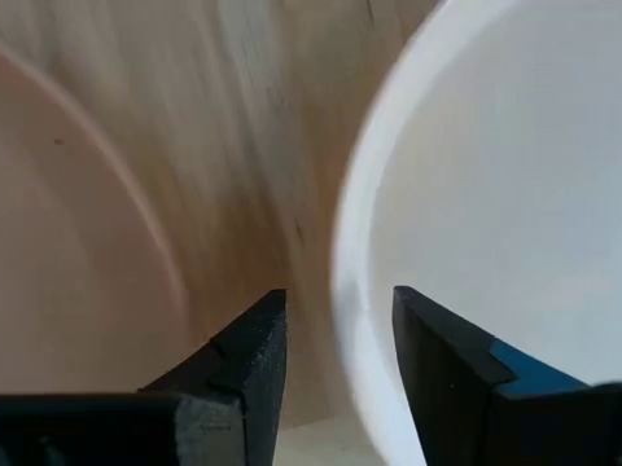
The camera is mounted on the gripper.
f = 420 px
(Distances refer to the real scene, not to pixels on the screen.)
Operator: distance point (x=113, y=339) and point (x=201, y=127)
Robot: 68 mm.
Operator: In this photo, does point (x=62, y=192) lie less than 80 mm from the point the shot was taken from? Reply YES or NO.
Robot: NO.
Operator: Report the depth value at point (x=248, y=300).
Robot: 123 mm.
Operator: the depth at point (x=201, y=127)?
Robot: 113 mm.
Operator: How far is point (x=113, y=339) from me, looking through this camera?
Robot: 124 mm.
